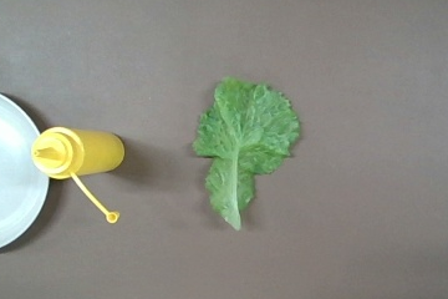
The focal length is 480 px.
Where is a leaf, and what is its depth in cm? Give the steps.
Pixel: (248, 131)
Edge pixels: (207, 188), (273, 90)
Size in pixels = √((273 − 207)² + (188 − 90)²) = 118 px
True size ≈ 14.0 cm
Depth = focal length × true size / size in pixels = 480 × 14.0 / 118 = 56.9 cm
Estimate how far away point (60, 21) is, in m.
0.573
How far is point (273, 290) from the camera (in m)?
0.594
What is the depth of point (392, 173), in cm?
58.5
